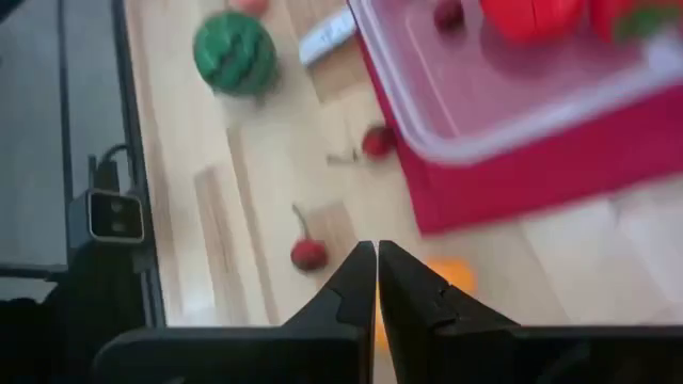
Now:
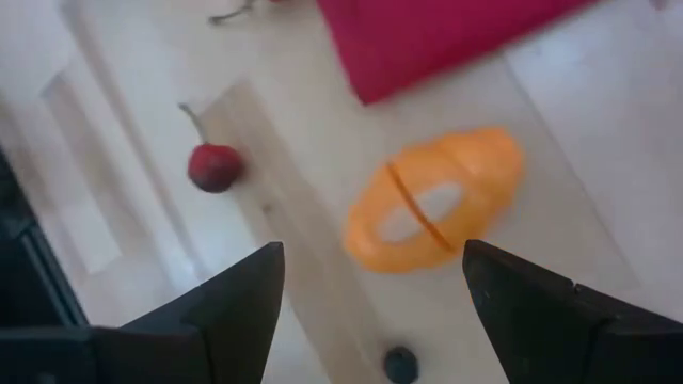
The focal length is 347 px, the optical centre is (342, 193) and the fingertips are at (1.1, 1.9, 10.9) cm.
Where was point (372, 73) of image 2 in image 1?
[435, 217]
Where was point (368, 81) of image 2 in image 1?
[430, 221]
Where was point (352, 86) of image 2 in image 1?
[417, 222]
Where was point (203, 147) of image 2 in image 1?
[306, 240]
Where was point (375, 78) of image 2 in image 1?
[435, 220]
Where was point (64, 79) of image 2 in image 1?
[214, 174]
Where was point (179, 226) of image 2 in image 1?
[267, 290]
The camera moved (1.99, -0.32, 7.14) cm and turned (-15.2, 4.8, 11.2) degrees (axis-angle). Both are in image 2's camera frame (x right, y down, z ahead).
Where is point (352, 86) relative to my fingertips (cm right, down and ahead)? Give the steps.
Match in image 1: (417, 222)
Lens distortion: small
Corrected for the turn = (417, 222) rotated by (15.2, -4.8, -11.2) degrees = (383, 117)
Parallax in x = 383 - 352 = 31 px
Pixels from centre = 383 - 342 = 41 px
Depth = (focal length * move right - pixels from centre * move ahead) / parallax = (347 * 1.99 - 41 * 7.14) / 31 = (690.53 - 292.74) / 31 = 397.79 / 31 = 12.8 cm
Right of the camera = (x - centre x) * depth / focal length = (352 - 342) * 12.8 / 347 = 0.4 cm
Down from the camera = (y - centre y) * depth / focal length = (86 - 193) * 12.8 / 347 = -3.9 cm
Offset = (right, down, depth) - fingertips = (0.4, -3.9, 12.8) - (1.1, 1.9, 10.9) = (-0.7, -5.8, 1.9) cm
If I closed now, would that point be between the fingertips? no
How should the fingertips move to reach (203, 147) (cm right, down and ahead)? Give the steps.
Match in image 1: (306, 240)
Lens distortion: small
Corrected for the turn = (306, 240) rotated by (15.2, -4.8, -11.2) degrees = (277, 157)
Parallax in x = 277 - 203 = 74 px
Pixels from centre = 277 - 342 = -65 px
Depth = (focal length * move right - pixels from centre * move ahead) / parallax = (347 * 1.99 - (-65) * 7.14) / 74 = (690.53 - (-464.1)) / 74 = 1154.63 / 74 = 15.6 cm
Right of the camera = (x - centre x) * depth / focal length = (203 - 342) * 15.6 / 347 = -6.2 cm
Down from the camera = (y - centre y) * depth / focal length = (147 - 193) * 15.6 / 347 = -2.1 cm
Offset = (right, down, depth) - fingertips = (-6.2, -2.1, 15.6) - (1.1, 1.9, 10.9) = (-7.3, -4.0, 4.7) cm
If I closed now, would that point be between the fingertips? no
